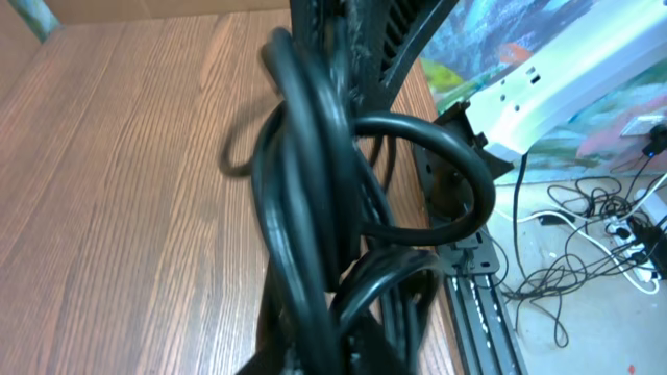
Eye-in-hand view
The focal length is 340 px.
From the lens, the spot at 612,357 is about 112 cm away.
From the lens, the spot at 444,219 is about 42 cm away.
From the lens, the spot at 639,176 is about 149 cm away.
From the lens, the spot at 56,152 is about 56 cm away.
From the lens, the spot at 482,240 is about 42 cm away.
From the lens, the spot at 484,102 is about 32 cm away.
